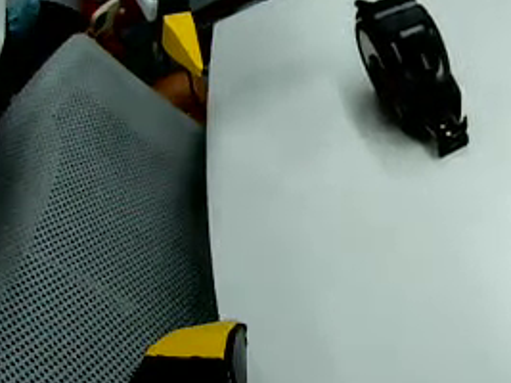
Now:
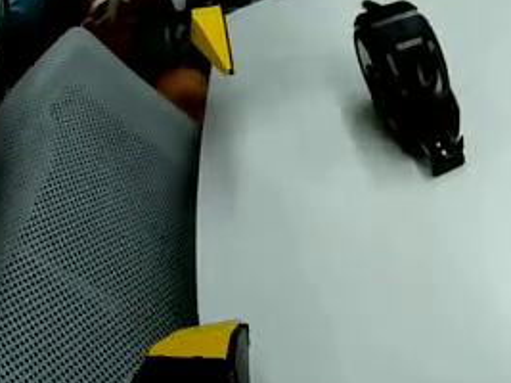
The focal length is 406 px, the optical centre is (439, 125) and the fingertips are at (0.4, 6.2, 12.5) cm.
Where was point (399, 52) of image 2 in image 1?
[402, 40]
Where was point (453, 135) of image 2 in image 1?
[456, 117]
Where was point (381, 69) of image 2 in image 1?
[385, 57]
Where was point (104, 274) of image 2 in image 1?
[116, 274]
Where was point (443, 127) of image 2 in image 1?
[445, 110]
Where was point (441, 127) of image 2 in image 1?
[444, 110]
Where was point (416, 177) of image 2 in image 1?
[422, 159]
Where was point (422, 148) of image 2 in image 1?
[427, 130]
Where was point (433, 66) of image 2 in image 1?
[435, 51]
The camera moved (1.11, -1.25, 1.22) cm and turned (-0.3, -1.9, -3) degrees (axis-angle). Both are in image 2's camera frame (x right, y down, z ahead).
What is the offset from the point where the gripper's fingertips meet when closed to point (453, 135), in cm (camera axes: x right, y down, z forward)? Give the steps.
In image 1: (456, 117)
Lens distortion: small
Without the rotation = (456, 117) rotated by (0.3, 1.9, 3) degrees = (470, 116)
Disparity in y = 116 − 135 = -19 px
Pixels from centre = 116 − 125 = -9 px
Depth = (focal length × move down − pixels from centre × move ahead) / disparity = (406 × (-1.25) − (-9) × 1.22) / (-19) = (-507.5 − (-10.98)) / (-19) = -496.52 / (-19) = 26.1 cm
Right of the camera = (x − centre x) × depth / focal length = (453 − 439) × 26.1 / 406 = 0.9 cm
Down from the camera = (y − centre y) × depth / focal length = (135 − 125) × 26.1 / 406 = 0.6 cm
From the fingertips = (right, down, depth) − fingertips = (0.9, 0.6, 26.1) − (0.4, 6.2, 12.5) = (0.5, -5.6, 13.6) cm
Between the fingers? no
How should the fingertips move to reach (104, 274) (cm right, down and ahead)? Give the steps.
In image 1: (116, 274)
Lens distortion: too large to triangulate
Estimated depth ≈ 18.1 cm
Right of the camera ≈ -21.5 cm
Down from the camera ≈ 9.6 cm
From the fingertips = (right, down, depth) − fingertips = (-21.5, 9.6, 18.1) − (0.4, 6.2, 12.5) = (-21.9, 3.4, 5.6) cm
Between the fingers? no
